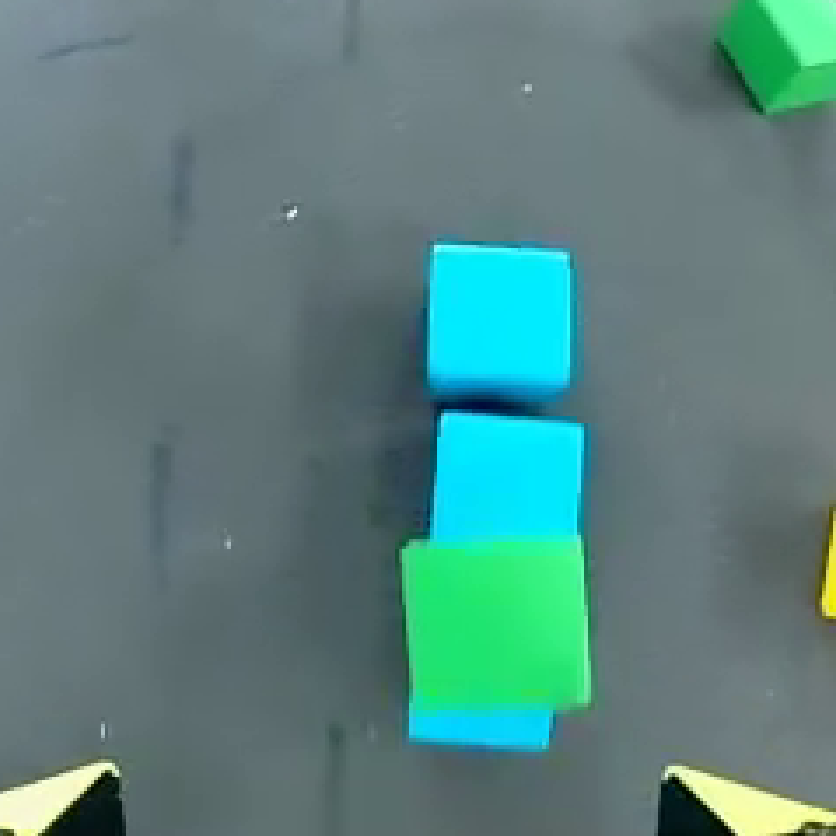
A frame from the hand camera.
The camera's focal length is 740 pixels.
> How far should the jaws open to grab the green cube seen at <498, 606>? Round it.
Probably around 3 centimetres.
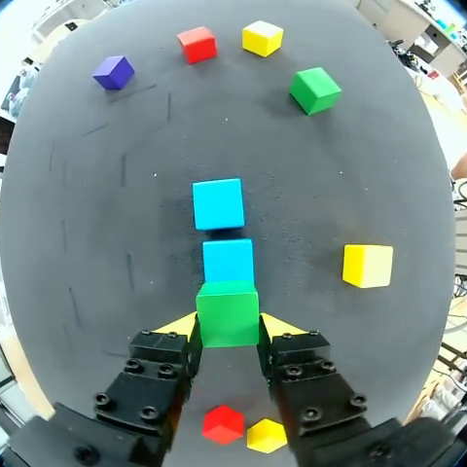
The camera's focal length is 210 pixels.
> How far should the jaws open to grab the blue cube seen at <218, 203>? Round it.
Probably around 3 centimetres.
